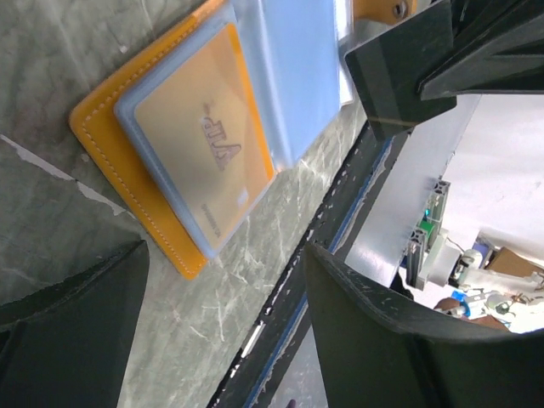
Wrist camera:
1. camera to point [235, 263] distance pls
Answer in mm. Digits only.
219
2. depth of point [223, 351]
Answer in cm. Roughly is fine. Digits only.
25
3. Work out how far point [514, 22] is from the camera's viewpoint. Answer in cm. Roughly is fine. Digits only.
19
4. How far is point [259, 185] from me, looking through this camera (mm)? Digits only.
190
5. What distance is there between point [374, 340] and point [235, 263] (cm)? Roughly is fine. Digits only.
15
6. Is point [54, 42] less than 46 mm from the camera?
Nope.
